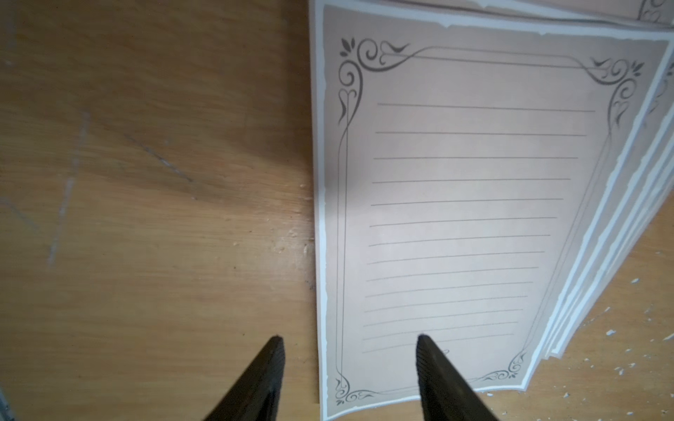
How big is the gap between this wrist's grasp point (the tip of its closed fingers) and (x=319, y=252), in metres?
0.054

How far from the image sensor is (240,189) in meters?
0.121

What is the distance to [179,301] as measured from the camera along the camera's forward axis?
0.460 ft

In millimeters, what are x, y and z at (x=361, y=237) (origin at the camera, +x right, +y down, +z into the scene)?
(10, 13, 138)

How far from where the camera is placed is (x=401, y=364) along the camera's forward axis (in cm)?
18.4

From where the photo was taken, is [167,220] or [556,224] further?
[556,224]

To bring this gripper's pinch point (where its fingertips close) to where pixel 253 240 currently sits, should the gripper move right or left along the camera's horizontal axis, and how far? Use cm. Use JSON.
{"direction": "left", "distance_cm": 5.1}

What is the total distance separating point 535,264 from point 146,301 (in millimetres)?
250

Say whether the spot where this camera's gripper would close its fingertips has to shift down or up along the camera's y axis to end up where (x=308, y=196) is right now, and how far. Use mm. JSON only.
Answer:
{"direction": "up", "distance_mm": 58}

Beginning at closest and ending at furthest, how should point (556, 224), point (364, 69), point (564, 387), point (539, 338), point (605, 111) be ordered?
1. point (364, 69)
2. point (605, 111)
3. point (556, 224)
4. point (539, 338)
5. point (564, 387)

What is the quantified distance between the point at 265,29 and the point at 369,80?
0.157ft

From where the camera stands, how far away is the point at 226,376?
0.550ft

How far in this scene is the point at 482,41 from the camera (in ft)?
0.358

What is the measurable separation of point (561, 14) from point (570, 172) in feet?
0.260

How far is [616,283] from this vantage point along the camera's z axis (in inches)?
7.31

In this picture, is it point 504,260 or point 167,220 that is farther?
point 504,260

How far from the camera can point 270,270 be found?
140 millimetres

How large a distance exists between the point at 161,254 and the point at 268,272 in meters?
0.057

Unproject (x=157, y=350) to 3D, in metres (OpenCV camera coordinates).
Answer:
(-0.121, 0.083, 0.151)

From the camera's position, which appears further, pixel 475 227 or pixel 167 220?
pixel 475 227

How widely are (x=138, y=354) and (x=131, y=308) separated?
35 millimetres

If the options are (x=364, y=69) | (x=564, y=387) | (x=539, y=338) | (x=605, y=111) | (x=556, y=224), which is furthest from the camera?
(x=564, y=387)

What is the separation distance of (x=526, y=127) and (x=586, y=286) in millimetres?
138

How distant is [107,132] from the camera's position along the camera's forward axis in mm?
105

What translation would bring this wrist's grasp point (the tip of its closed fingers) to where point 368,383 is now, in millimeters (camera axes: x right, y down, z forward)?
(18, 77, 92)

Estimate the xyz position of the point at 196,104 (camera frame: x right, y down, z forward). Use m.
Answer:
(-0.066, -0.045, 0.105)

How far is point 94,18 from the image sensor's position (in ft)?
0.297
